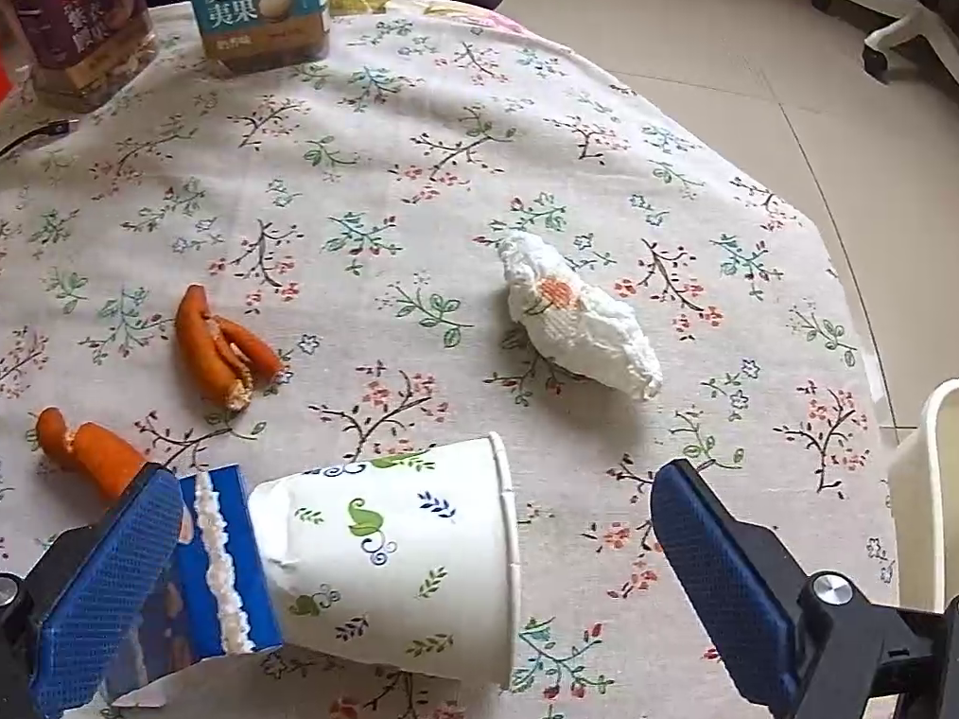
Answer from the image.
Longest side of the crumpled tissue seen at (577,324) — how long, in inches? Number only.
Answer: 3.1
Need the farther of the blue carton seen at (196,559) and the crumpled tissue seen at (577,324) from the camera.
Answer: crumpled tissue
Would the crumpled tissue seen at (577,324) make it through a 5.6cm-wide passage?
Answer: yes
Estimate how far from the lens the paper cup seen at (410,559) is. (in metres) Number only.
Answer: 0.150
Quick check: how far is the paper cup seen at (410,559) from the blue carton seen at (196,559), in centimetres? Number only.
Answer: 5.9
